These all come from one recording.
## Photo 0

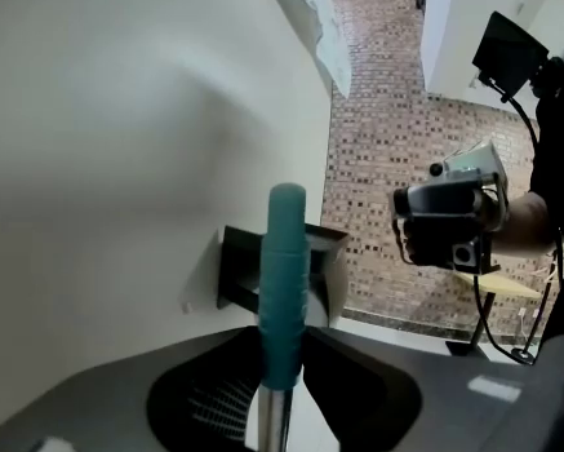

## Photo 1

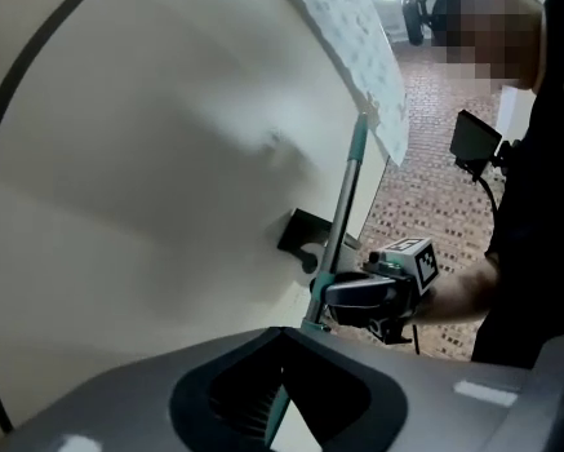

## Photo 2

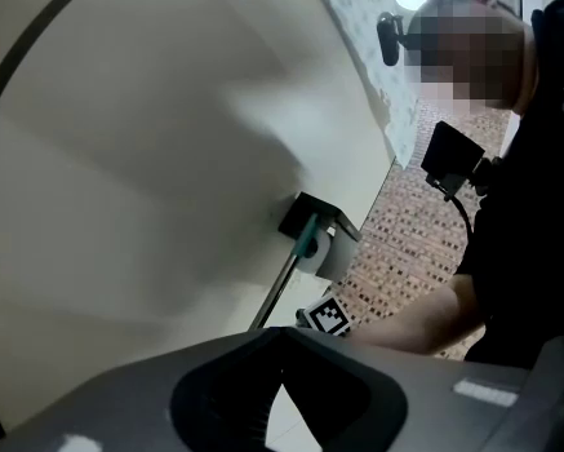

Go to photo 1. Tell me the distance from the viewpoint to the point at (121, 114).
The point at (121, 114) lies at roughly 17.2 centimetres from the camera.
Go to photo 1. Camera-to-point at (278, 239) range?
The distance between the lens and the point at (278, 239) is 40.4 centimetres.
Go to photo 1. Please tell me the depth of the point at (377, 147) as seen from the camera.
The distance between the camera and the point at (377, 147) comes out to 62.5 centimetres.
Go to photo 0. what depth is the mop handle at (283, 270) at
The camera sees the mop handle at (283, 270) at a depth of 9.1 centimetres.
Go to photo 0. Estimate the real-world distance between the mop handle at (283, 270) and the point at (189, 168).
distance from the mop handle at (283, 270) to the point at (189, 168) is roughly 11.0 centimetres
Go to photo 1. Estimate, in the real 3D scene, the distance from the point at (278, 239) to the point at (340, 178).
Measured in 3D, the distance from the point at (278, 239) to the point at (340, 178) is 24.5 centimetres.
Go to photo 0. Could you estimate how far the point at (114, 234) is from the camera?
The point at (114, 234) is at a depth of 9.5 centimetres.
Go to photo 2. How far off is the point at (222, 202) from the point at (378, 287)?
Between the point at (378, 287) and the point at (222, 202), the distance is 206.5 centimetres.
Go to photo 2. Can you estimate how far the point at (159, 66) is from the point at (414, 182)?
A straight line from the point at (414, 182) to the point at (159, 66) would be 256.2 centimetres long.
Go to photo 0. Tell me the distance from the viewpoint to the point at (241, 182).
Relative to the camera, the point at (241, 182) sits at a depth of 20.2 centimetres.
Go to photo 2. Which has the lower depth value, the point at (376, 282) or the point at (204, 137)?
Of the two, the point at (376, 282) and the point at (204, 137), the one nearest the camera is the point at (204, 137).
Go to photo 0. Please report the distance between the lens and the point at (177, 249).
The depth of the point at (177, 249) is 14.0 centimetres.
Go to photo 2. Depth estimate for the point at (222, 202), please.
Along the camera's viewing axis, the point at (222, 202) is 29.9 centimetres out.
